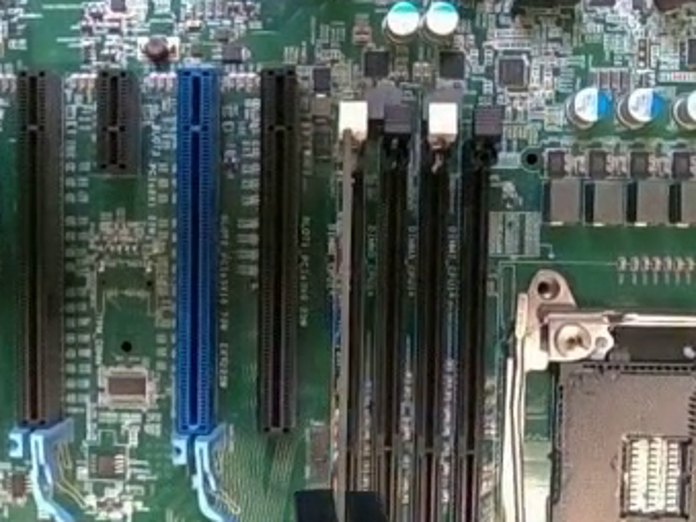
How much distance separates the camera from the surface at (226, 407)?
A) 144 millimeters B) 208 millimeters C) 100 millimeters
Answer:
B) 208 millimeters
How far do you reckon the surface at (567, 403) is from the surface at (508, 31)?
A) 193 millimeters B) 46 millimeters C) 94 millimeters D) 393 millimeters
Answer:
C) 94 millimeters
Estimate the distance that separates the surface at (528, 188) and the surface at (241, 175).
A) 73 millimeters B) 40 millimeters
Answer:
A) 73 millimeters
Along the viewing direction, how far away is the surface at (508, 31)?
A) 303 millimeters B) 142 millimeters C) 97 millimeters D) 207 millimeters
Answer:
D) 207 millimeters
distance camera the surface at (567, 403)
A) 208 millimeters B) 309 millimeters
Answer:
A) 208 millimeters
